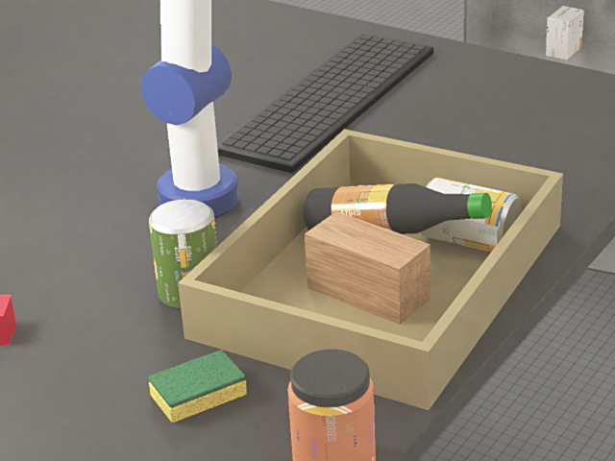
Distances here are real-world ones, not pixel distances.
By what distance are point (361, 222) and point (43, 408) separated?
0.420 metres

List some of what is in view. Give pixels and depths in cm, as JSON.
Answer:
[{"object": "keyboard", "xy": [323, 103], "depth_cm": 198.2}, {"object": "jar", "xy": [332, 407], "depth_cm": 124.0}]

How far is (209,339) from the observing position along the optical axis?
1503 mm

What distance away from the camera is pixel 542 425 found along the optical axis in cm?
231.6

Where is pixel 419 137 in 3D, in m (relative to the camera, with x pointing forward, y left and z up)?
(1.908, -0.158, 0.131)

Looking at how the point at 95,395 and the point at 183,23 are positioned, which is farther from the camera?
the point at 183,23

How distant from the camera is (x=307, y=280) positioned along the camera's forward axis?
5.264ft

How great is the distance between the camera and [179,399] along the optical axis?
1.388 metres

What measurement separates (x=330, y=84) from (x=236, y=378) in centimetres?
73.4

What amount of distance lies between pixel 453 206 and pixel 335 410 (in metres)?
0.399

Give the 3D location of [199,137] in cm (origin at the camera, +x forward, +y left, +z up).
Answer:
(170.2, 13.6, 11.7)

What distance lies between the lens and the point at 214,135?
172.4 cm

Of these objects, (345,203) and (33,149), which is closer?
(345,203)

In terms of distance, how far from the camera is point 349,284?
154.3cm

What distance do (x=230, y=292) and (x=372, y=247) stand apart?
17.4cm

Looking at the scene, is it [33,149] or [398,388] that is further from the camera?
[33,149]

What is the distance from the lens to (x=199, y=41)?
1632 millimetres

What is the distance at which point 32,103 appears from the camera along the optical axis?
2.066 meters
